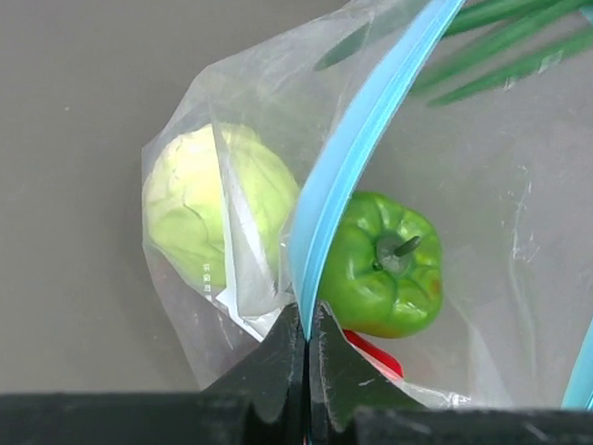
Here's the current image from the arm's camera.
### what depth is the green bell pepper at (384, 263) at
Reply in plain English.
It's about 244 millimeters away.

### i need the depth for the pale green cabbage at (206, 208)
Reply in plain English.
Estimated at 247 millimeters.

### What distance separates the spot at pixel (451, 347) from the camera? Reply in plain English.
I'd estimate 342 millimeters.

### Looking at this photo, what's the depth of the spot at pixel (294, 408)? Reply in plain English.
Maybe 79 millimeters.

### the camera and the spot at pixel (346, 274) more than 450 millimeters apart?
No.

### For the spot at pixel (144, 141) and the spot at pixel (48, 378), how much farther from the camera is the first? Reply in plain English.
Depth difference is 45 millimeters.

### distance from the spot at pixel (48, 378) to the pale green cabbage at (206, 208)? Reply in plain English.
Best guess: 160 millimeters.

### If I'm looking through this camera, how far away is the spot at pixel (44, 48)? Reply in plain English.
It's 344 millimeters away.

